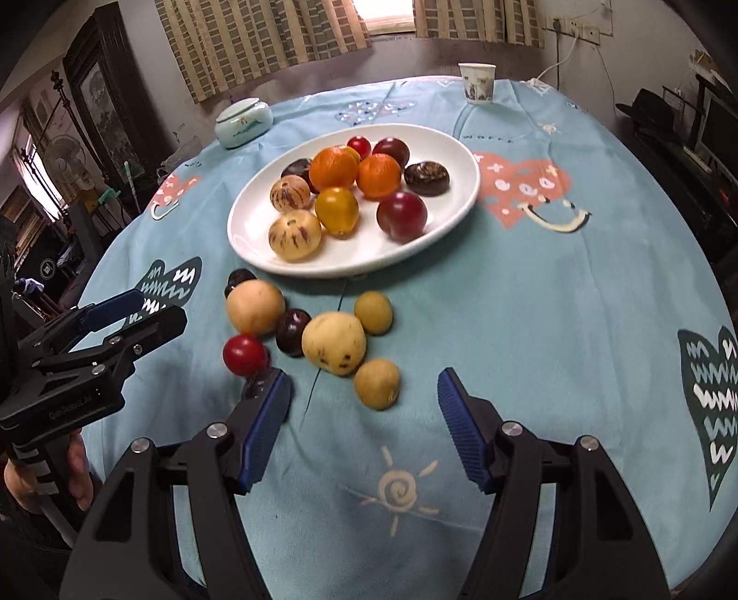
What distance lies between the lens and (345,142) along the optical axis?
33.0 centimetres

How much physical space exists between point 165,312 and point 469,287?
0.199 meters

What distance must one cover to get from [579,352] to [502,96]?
0.561m

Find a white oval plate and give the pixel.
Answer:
(442, 221)

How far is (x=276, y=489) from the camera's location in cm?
13.9

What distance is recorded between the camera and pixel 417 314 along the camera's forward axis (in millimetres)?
194

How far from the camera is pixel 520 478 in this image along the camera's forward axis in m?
0.053

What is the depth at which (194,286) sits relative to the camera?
10.46 inches

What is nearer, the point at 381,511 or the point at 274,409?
the point at 274,409

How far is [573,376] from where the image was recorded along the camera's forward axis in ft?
0.459

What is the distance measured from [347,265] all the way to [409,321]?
0.185 ft

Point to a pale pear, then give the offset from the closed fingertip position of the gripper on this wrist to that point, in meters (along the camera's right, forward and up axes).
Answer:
(334, 341), offset (-0.019, 0.032, 0.014)

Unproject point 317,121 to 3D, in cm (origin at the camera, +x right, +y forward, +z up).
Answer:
(-9.7, 48.2, 36.2)

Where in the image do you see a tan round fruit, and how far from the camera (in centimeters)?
(253,307), 18.8 centimeters

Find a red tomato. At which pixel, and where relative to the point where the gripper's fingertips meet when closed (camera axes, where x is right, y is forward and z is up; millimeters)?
(244, 355), offset (-82, 46, 1)

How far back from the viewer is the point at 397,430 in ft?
0.497

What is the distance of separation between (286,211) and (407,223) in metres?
0.134

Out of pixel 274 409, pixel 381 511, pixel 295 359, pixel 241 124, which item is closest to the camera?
pixel 274 409

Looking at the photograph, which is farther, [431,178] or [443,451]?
[431,178]

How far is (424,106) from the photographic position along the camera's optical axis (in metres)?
0.427

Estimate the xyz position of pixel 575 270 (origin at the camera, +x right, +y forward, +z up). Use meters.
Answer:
(0.169, 0.181, 0.025)
